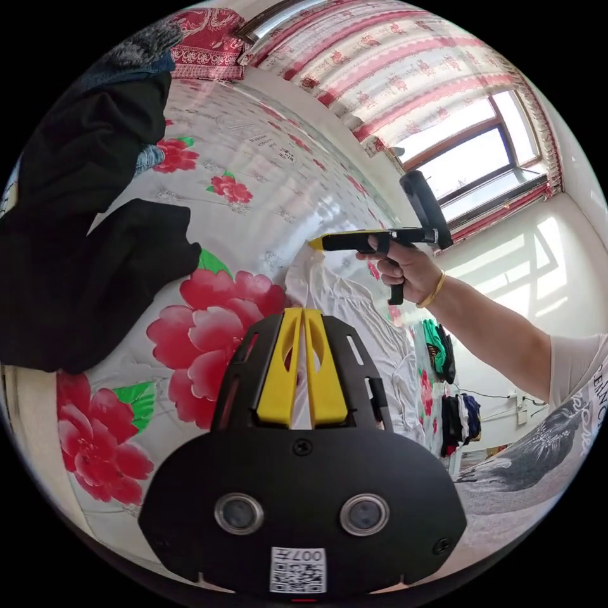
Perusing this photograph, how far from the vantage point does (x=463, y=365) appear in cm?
111.7

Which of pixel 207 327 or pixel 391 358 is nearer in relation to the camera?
pixel 207 327

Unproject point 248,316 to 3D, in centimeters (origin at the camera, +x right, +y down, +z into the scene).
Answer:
(-6.5, 0.8, 19.4)

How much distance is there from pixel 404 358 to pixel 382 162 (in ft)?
5.046

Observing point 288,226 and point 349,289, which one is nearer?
point 288,226

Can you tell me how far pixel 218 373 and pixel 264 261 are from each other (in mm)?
157

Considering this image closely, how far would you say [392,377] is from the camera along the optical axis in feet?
1.225

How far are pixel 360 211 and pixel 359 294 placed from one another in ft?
1.882

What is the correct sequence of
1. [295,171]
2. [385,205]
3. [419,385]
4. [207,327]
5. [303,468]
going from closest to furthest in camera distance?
[303,468] → [207,327] → [295,171] → [419,385] → [385,205]

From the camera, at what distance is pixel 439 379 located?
783mm

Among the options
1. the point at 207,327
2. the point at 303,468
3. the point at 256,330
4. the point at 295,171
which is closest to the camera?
the point at 303,468

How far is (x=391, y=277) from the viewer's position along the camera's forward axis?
0.246 metres

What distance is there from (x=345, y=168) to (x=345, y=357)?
4.784 ft

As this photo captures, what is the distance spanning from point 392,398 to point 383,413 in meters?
0.348

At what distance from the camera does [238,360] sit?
8.0cm

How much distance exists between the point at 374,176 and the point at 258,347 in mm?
1768

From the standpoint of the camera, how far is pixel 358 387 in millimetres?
71

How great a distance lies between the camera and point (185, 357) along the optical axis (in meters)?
0.134

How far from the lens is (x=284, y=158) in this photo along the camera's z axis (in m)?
0.444

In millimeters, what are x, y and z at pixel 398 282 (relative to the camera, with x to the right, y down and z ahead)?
(137, -41, 245)

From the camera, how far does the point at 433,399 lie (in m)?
0.611

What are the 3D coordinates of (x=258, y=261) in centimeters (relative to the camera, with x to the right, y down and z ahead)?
(-6.6, -6.5, 23.1)

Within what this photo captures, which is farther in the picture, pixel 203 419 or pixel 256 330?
pixel 203 419
